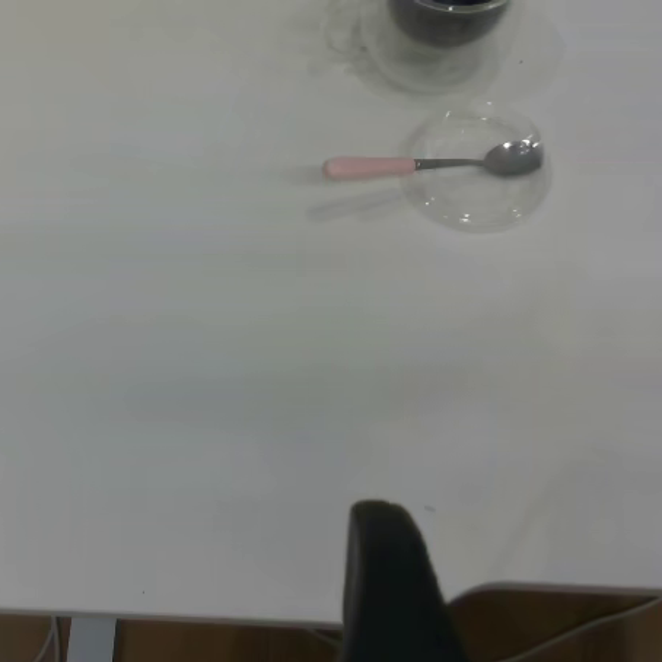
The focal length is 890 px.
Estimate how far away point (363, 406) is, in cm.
49.1
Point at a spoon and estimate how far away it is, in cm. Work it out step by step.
Pixel: (512, 159)
Edges: (326, 176), (541, 155)
Size in the image = √((541 − 326)² + (176 − 155)²) = 216 px
True size ≈ 13.1 cm
Distance = focal length × true size ÷ size in the image = 890 × 13.1 ÷ 216 = 54.0 cm
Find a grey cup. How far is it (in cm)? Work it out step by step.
Pixel: (457, 29)
Edges: (397, 24), (496, 24)
Size in the image = 496 − 397 = 99 px
True size ≈ 5.7 cm
Distance = focal length × true size ÷ size in the image = 890 × 5.7 ÷ 99 = 51.2 cm
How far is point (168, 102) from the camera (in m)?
0.587
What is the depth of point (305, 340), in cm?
51.0
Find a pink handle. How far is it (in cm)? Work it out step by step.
Pixel: (340, 168)
Edges: (324, 169), (414, 169)
Size in the image = 414 − 324 = 90 px
True size ≈ 5.5 cm
Distance = focal length × true size ÷ size in the image = 890 × 5.5 ÷ 90 = 54.4 cm
